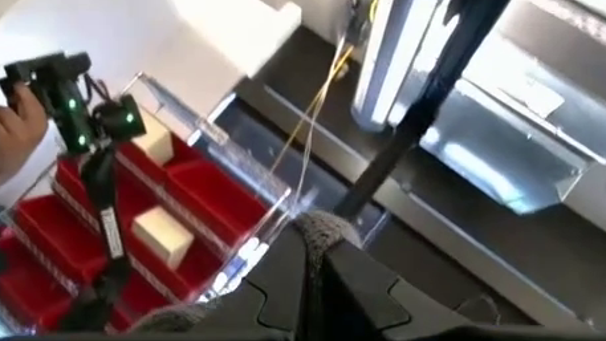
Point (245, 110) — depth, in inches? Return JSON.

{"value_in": 161.2}

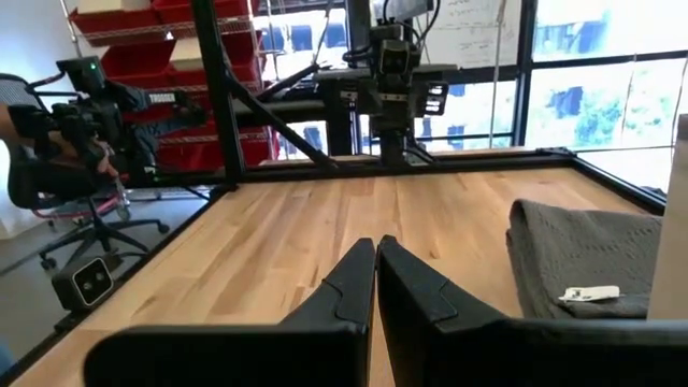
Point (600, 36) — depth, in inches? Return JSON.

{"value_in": 114.0}

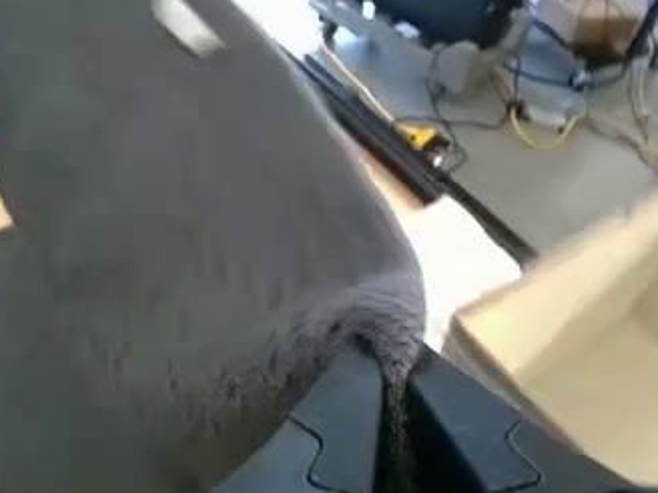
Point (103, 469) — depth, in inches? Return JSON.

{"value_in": 17.1}

